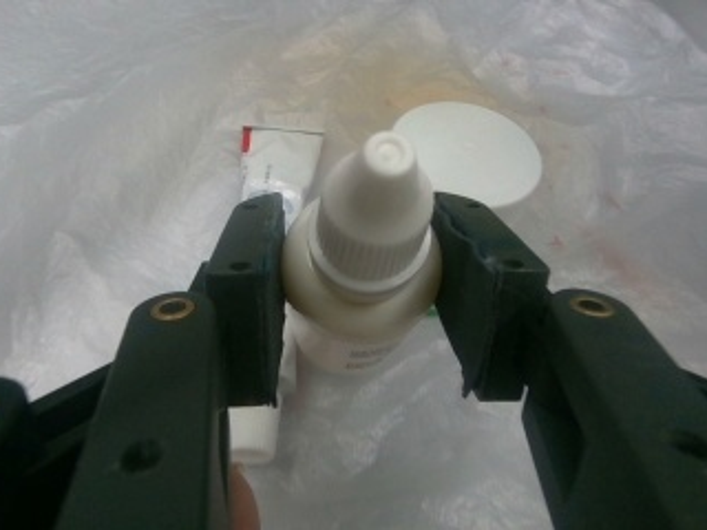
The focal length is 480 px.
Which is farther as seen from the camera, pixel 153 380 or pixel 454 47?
pixel 454 47

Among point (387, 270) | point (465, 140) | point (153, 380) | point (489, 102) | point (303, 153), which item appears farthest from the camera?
point (489, 102)

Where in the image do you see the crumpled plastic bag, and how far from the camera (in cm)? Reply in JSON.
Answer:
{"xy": [62, 221], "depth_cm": 15.8}

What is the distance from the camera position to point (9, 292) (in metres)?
0.142

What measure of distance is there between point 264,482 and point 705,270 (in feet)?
0.570

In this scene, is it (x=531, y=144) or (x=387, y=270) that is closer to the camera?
(x=387, y=270)

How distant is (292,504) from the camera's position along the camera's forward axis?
121mm

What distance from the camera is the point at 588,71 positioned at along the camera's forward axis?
249 mm

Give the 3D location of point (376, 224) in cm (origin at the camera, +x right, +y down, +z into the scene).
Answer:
(0.4, -0.7, 8.0)

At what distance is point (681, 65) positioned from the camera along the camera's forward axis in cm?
26.2

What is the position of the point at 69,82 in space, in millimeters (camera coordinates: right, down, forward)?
(-118, -76, 193)

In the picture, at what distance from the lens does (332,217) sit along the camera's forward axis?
0.083 m

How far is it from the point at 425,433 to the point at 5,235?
0.148 metres

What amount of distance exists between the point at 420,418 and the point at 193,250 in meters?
0.091

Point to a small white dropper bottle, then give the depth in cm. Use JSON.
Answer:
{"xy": [363, 266], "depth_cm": 8.6}

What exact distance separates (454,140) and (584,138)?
0.121 metres

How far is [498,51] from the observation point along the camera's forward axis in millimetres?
251

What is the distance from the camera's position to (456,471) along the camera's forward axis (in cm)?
13.0

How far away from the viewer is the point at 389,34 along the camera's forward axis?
0.247 meters
